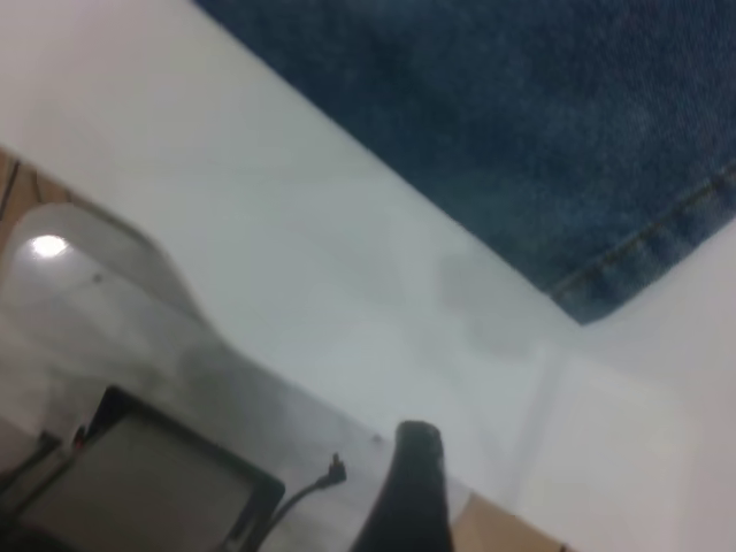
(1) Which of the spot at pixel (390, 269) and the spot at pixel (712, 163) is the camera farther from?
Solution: spot at pixel (390, 269)
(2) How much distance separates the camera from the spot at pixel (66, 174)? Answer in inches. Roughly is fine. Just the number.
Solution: 11
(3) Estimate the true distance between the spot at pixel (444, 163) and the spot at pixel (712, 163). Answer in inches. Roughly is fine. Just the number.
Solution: 3
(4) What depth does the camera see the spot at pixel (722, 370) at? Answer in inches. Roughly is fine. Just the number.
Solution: 10
